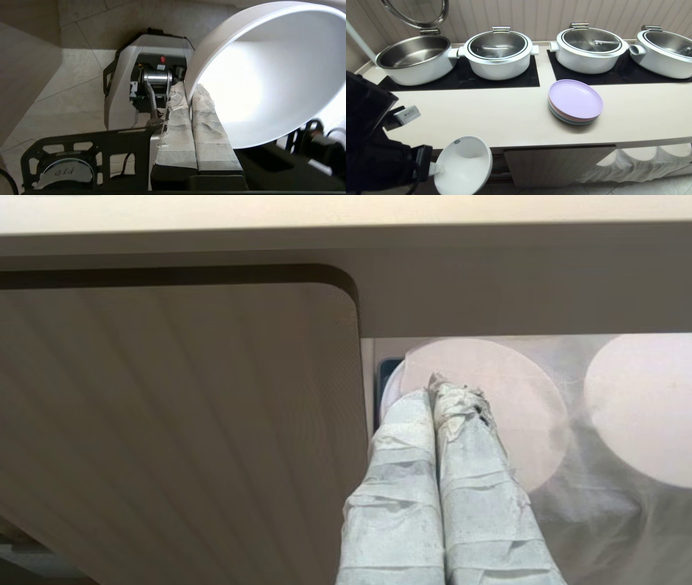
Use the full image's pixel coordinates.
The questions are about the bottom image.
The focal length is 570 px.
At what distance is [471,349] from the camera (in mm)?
773

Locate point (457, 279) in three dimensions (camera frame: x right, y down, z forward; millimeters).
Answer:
(64, -63, 328)

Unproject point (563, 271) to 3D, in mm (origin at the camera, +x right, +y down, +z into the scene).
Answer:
(122, -66, 318)

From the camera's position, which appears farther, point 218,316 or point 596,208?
point 218,316

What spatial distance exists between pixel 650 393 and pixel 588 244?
0.495m

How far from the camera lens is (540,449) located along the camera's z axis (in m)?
0.683

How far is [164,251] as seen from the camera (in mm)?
308

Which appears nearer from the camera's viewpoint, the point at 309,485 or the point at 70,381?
the point at 70,381

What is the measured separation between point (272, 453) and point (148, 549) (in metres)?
0.323

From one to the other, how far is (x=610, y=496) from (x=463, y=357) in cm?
25.7

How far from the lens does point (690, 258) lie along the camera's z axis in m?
0.305

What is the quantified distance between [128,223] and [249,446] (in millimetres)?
216

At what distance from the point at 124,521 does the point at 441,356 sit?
437 millimetres

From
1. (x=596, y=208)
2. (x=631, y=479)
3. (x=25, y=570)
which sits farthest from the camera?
(x=25, y=570)

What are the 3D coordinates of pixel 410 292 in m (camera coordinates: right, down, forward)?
(0.038, -0.057, 0.341)

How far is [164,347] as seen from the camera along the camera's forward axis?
0.372m

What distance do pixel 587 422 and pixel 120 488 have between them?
543mm

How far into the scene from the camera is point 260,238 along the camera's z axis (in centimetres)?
30.1

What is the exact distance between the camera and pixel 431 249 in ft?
1.007

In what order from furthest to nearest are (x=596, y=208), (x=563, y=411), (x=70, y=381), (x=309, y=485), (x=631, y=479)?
(x=563, y=411), (x=631, y=479), (x=309, y=485), (x=70, y=381), (x=596, y=208)

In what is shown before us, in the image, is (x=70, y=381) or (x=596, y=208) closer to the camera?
(x=596, y=208)

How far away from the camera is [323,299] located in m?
0.332

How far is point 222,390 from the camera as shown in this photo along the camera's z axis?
0.409m
